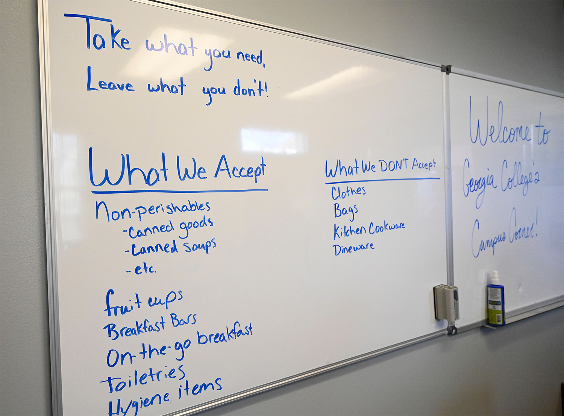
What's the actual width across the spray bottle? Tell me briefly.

The spray bottle is roughly 0.06 metres across.

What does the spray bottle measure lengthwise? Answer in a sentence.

The estimate for the length of the spray bottle is 0.20 metres.

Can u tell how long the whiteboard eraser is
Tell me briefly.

The length of the whiteboard eraser is about 0.12 metres.

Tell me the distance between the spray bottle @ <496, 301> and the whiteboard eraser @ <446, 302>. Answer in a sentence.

The real-world distance between the spray bottle @ <496, 301> and the whiteboard eraser @ <446, 302> is approximately 0.26 metres.

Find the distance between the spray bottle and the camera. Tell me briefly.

The depth at the spray bottle is 1.37 metres.

